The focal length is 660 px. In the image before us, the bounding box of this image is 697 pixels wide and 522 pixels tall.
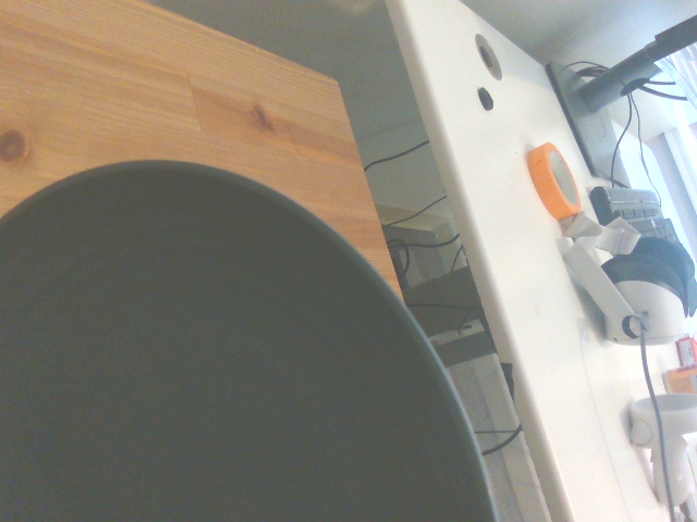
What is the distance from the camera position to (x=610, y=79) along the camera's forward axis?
46.32 inches

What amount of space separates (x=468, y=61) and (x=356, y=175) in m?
0.352

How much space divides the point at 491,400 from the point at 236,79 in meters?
1.606

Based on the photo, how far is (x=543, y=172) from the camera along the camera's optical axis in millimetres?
837

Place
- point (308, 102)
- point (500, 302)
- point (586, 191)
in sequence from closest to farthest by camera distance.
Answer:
point (308, 102) → point (500, 302) → point (586, 191)

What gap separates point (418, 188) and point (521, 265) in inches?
46.20

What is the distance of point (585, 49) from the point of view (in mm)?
1341

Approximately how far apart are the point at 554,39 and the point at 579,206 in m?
0.517

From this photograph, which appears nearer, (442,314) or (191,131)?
(191,131)

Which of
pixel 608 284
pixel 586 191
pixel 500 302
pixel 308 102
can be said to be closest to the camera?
pixel 308 102

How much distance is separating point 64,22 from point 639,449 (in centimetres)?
75.9

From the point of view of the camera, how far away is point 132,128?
0.366 m

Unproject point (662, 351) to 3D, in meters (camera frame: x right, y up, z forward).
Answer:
(0.520, -0.136, 1.090)

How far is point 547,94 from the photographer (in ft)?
3.512

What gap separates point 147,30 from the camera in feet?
1.325

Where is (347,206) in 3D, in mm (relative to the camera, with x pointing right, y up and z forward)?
(2, 49, 514)

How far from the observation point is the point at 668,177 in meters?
1.944

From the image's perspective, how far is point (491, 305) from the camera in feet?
2.083

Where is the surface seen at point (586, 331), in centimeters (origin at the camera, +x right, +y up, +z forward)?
(29.1, -7.6, 80.2)

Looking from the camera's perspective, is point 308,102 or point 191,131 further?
point 308,102

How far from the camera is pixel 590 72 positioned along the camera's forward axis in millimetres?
1258

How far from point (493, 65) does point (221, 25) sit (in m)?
0.374

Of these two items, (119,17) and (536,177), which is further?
(536,177)
